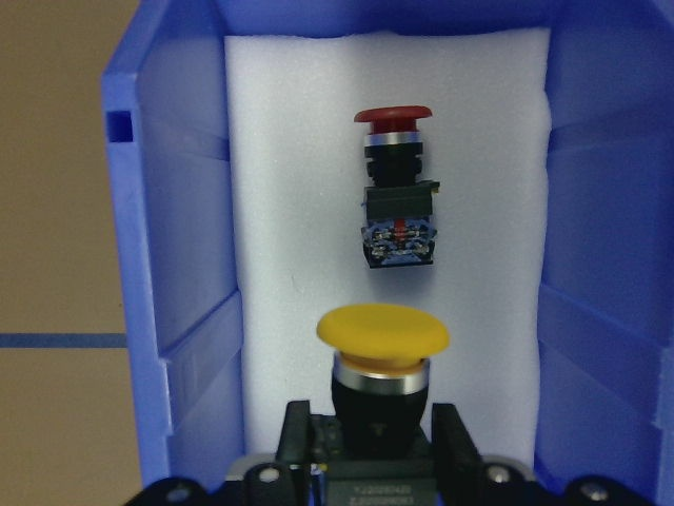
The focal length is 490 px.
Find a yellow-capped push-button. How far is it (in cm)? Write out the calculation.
Position in the image: (380, 336)
Endpoints: (320, 337), (449, 337)
Apparent size = 449 - 320 = 129 px
True size ≈ 3.8 cm
Depth = focal length × true size / apparent size = 490 × 3.8 / 129 = 14.4 cm
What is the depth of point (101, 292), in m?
0.309
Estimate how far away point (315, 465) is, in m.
0.121
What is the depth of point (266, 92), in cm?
26.0
